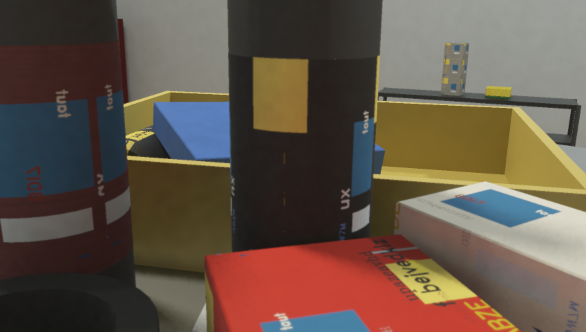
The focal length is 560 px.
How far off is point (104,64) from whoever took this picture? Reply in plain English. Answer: Close to 27.3 centimeters.
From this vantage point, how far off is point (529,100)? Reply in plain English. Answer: Estimated at 208.0 centimeters.
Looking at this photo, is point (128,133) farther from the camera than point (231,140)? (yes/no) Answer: yes
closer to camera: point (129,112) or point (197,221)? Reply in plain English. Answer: Point (197,221) is closer.
